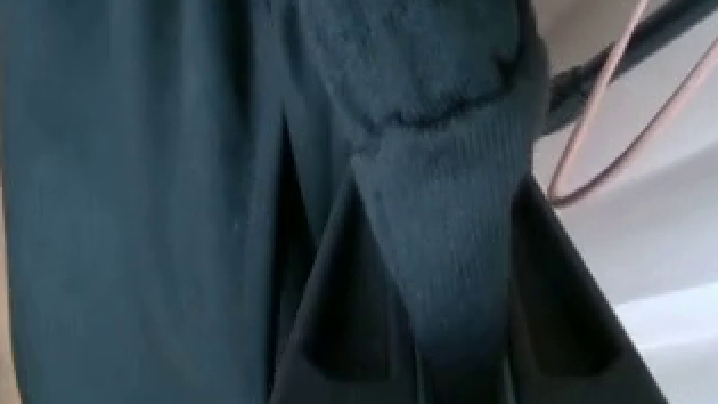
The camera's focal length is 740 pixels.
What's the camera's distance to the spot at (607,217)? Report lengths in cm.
about 88 cm
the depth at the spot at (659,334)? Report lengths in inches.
about 35 in
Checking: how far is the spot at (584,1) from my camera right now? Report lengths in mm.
about 775 mm
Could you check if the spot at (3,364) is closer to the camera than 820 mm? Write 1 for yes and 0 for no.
0
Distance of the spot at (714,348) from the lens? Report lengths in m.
about 0.83 m
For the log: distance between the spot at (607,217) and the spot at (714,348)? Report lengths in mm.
about 188 mm
